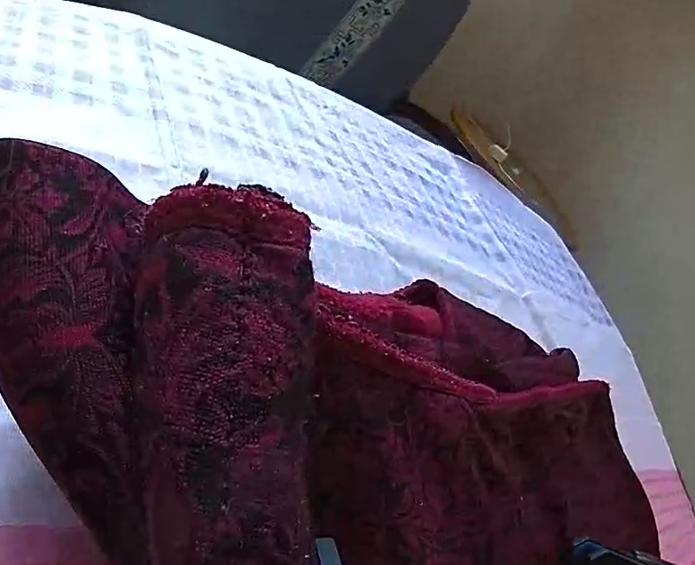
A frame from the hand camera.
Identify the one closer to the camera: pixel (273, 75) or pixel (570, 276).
pixel (273, 75)

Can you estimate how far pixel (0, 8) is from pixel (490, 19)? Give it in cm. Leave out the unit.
162.5

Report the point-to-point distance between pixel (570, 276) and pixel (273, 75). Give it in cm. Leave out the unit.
50.3

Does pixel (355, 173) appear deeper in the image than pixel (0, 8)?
Yep.

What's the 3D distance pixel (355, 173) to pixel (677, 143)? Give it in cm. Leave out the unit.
166.8

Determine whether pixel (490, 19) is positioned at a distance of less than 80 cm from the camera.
Nope.

